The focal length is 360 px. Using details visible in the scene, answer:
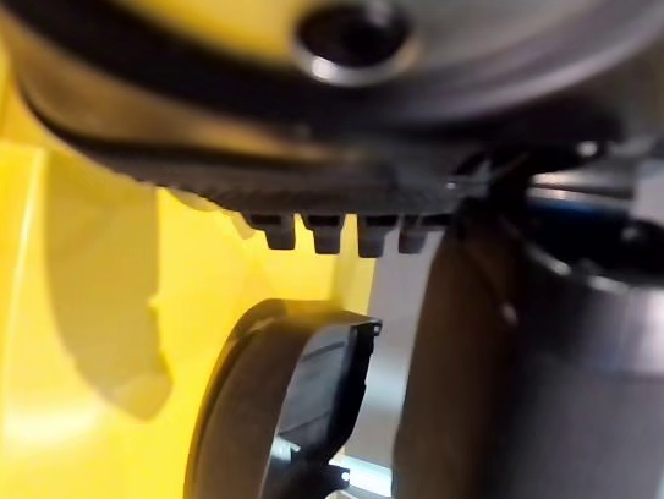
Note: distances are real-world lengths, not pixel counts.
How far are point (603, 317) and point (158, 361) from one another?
0.167m

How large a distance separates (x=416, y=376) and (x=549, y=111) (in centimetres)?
5.2

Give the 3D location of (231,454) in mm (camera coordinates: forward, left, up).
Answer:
(190, 52, -107)

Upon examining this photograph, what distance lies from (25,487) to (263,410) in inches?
3.85

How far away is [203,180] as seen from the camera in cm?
6.8

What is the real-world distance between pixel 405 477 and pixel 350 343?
28.4cm

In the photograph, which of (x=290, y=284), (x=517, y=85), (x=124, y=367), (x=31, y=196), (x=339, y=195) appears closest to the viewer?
(x=517, y=85)

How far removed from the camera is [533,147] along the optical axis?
5.4cm

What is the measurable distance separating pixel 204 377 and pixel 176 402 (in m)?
0.020

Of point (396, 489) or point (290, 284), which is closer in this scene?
point (396, 489)

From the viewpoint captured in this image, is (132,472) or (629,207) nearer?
(629,207)

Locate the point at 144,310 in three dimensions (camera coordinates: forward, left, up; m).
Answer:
(0.151, 0.075, -0.024)

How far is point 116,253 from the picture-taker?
134 mm

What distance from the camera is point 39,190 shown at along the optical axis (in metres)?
0.107

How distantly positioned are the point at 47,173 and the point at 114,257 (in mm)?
35

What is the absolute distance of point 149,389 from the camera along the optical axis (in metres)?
0.160

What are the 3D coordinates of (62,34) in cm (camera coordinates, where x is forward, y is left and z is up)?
(4.7, 3.3, 2.6)

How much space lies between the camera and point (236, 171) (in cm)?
6.3

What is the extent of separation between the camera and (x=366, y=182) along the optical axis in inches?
2.54

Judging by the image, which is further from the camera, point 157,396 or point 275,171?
point 157,396

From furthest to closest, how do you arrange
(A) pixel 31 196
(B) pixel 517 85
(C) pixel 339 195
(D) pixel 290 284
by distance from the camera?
(D) pixel 290 284, (A) pixel 31 196, (C) pixel 339 195, (B) pixel 517 85

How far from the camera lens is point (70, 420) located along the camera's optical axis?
0.416ft

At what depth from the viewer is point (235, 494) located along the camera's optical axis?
0.187 meters
